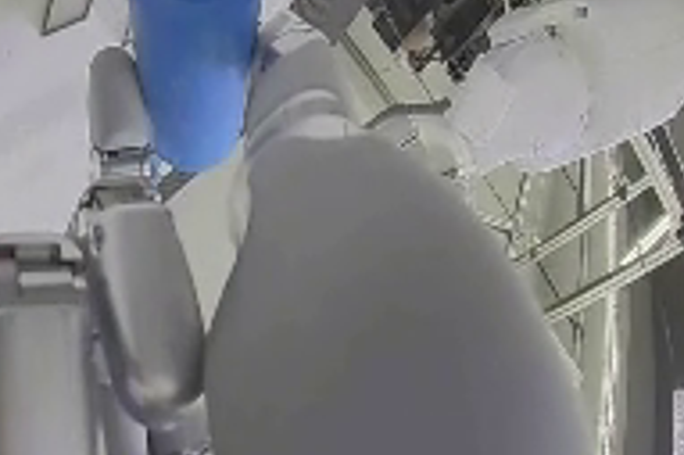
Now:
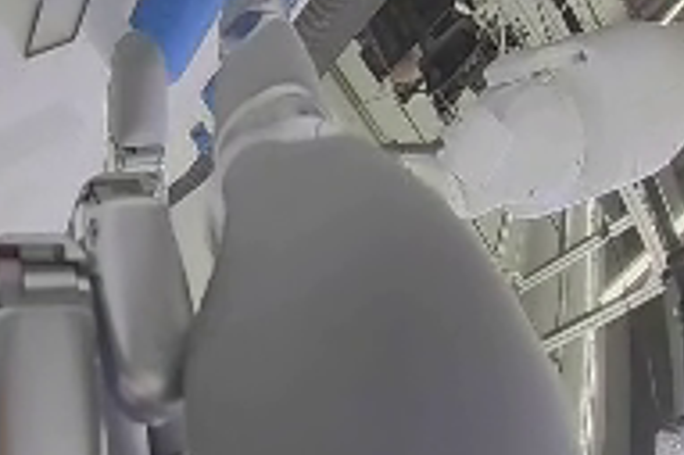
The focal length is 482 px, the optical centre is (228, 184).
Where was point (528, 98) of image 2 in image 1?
[530, 54]
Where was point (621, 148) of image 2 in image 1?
[626, 101]
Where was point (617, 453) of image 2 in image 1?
[639, 413]
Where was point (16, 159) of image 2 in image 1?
[36, 133]
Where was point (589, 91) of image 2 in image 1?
[592, 45]
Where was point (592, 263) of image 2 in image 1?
[614, 224]
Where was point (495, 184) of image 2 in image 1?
[500, 138]
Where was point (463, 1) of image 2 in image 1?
out of view
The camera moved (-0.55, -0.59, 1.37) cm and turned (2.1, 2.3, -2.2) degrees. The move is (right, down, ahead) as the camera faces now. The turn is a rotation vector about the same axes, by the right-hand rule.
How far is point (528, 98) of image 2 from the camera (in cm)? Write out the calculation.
Match in image 1: (530, 54)
Lens distortion: too large to triangulate
Estimated depth ≈ 31.8 cm
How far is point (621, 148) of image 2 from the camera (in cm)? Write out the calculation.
Match in image 1: (626, 101)
Lens distortion: too large to triangulate
Estimated depth ≈ 31.2 cm
